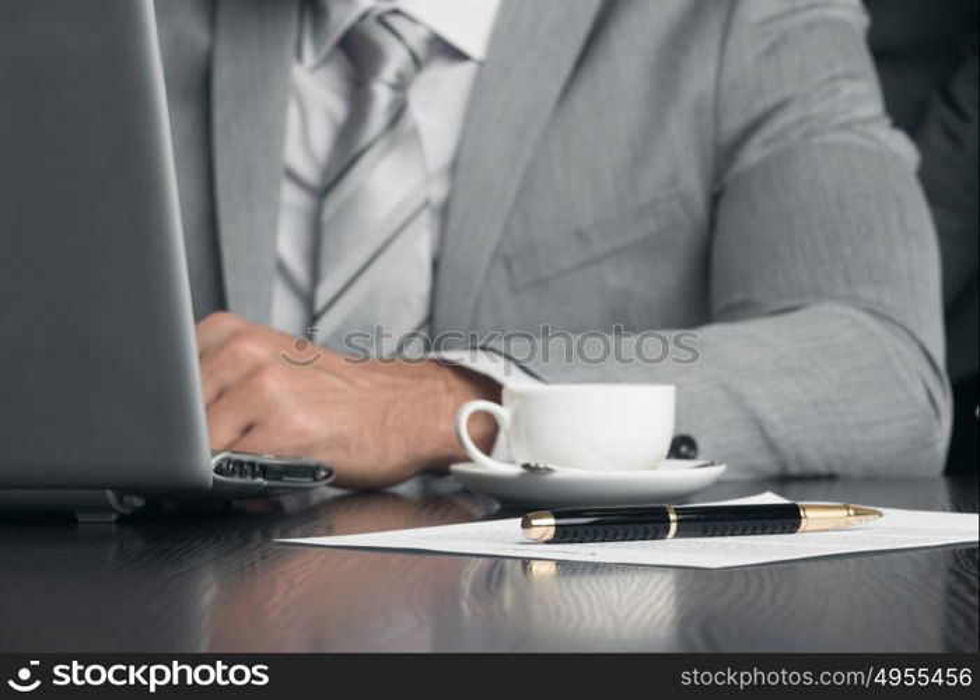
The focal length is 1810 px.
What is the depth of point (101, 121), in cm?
63.2
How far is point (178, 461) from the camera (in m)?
0.65
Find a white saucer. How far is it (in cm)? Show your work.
Position in the image: (590, 485)
Edges: (464, 485), (724, 471)
Span in pixels = √((724 − 464)² + (485 − 471)²) = 260 px
Actual span ≈ 11.3 cm
Depth = focal length × actual span ÷ span in pixels = 1810 × 11.3 ÷ 260 = 78.7 cm
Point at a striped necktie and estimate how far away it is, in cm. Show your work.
Position in the image: (375, 193)
Edges: (364, 331), (389, 11)
Span in pixels = √((389 − 364)² + (331 − 11)²) = 321 px
Actual span ≈ 21.0 cm
Depth = focal length × actual span ÷ span in pixels = 1810 × 21.0 ÷ 321 = 118.4 cm
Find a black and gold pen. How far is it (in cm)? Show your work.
Position in the image: (689, 520)
Edges: (521, 525), (879, 514)
Span in pixels = √((879 − 521)² + (525 − 514)²) = 358 px
Actual span ≈ 13.2 cm
Depth = focal length × actual span ÷ span in pixels = 1810 × 13.2 ÷ 358 = 66.7 cm
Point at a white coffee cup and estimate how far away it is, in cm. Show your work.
Position in the image: (580, 426)
Edges: (457, 426), (672, 423)
Span in pixels = √((672 − 457)² + (426 − 423)²) = 215 px
Actual span ≈ 9.7 cm
Depth = focal length × actual span ÷ span in pixels = 1810 × 9.7 ÷ 215 = 81.7 cm
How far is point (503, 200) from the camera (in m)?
1.18
